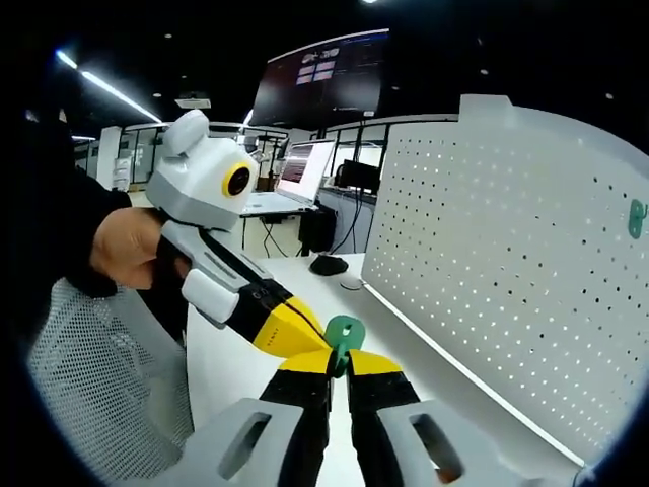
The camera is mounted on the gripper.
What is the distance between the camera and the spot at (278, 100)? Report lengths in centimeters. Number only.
66.5

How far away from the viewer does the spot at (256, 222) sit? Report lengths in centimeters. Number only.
349.9

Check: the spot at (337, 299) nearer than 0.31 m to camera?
No

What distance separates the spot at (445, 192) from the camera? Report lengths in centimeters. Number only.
30.2

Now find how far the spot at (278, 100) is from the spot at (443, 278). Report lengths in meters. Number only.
0.816

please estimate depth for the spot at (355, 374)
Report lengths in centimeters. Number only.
8.0

